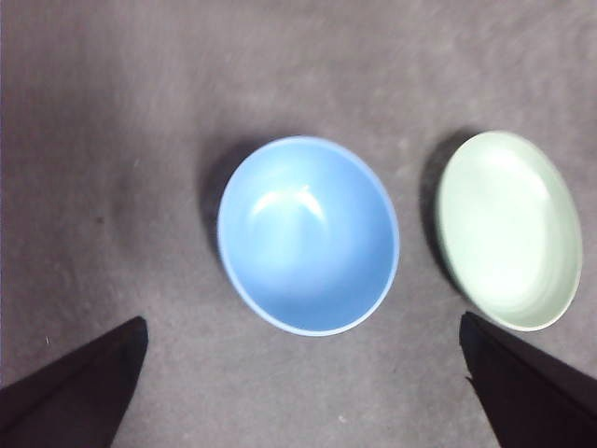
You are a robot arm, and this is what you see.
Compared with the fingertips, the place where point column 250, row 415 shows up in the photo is lower.
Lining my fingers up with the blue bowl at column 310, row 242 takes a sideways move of 0.3 cm right.
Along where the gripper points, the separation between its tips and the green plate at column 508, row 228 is 31.4 cm.
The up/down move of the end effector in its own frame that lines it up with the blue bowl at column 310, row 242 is 6.2 cm down.
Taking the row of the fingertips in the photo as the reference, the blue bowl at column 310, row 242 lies above it.
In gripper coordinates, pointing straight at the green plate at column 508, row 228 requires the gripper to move down.
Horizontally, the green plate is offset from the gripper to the right.
